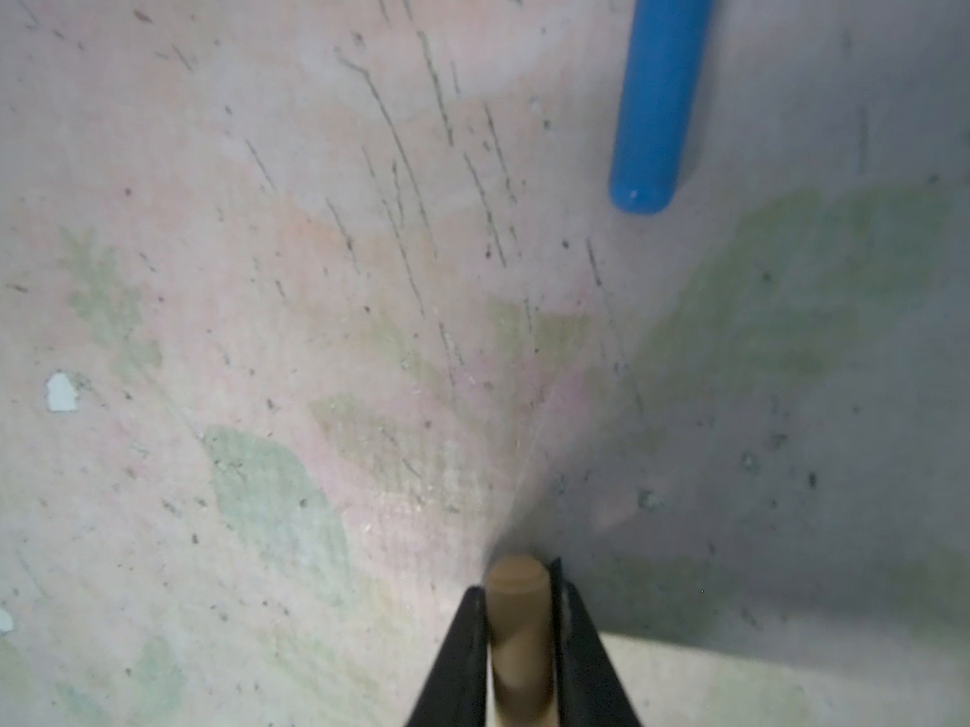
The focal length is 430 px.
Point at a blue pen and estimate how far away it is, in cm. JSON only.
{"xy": [659, 41], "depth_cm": 6.0}
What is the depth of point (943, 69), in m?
0.061
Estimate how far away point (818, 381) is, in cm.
7.5
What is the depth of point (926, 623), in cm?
8.1
